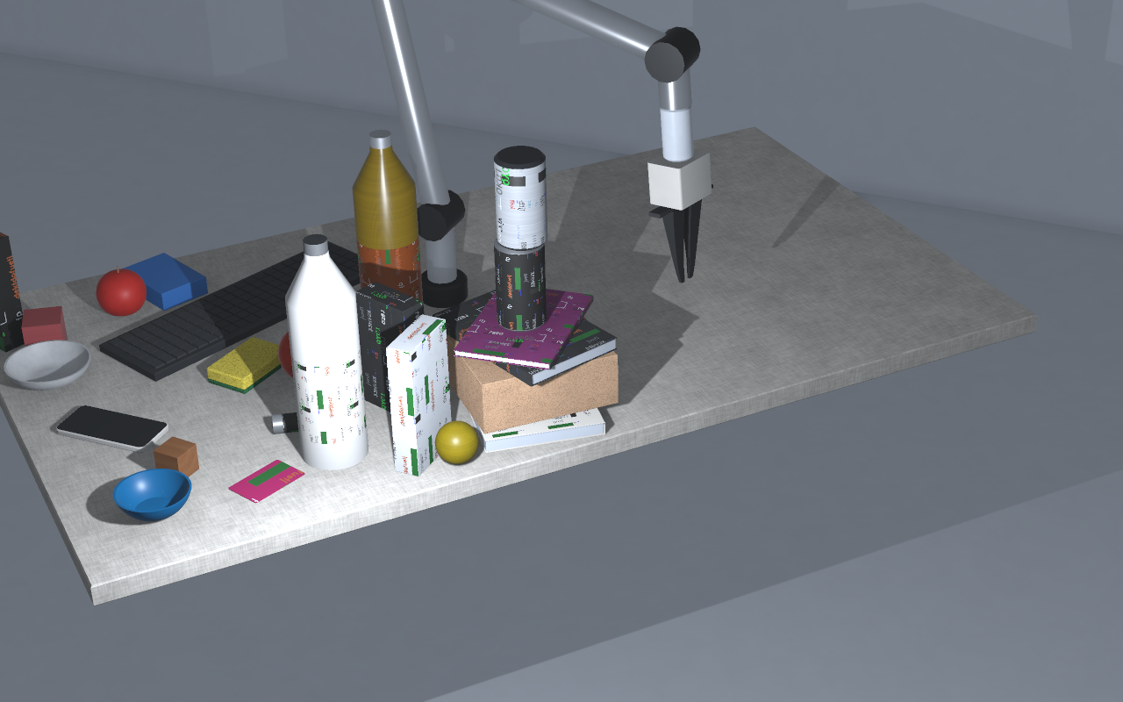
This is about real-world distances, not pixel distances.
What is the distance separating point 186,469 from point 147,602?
55.66 inches

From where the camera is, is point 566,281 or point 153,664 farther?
point 153,664

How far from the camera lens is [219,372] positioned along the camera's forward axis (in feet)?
8.739

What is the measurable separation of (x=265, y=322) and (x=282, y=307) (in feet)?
0.141

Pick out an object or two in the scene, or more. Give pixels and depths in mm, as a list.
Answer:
- ball [456,442]: 2458 mm
- sponge [246,366]: 2675 mm

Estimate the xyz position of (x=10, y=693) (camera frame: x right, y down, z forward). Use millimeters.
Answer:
(-1022, 635, 3570)

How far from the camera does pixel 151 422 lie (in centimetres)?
258.2

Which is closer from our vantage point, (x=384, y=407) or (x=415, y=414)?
(x=415, y=414)

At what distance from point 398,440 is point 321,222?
2.882m

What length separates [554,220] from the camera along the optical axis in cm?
310.7

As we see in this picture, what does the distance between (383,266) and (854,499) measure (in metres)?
1.671

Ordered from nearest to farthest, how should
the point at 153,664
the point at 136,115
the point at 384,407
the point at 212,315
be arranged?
the point at 384,407, the point at 212,315, the point at 153,664, the point at 136,115

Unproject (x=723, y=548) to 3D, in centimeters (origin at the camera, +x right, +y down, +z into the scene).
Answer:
(32.9, 40.3, 391.8)

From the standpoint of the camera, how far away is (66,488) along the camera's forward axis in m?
2.464

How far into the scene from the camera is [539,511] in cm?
404.8

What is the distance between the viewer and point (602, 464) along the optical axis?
13.767 feet

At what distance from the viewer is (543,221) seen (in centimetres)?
247.4

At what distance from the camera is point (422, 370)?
2418 millimetres
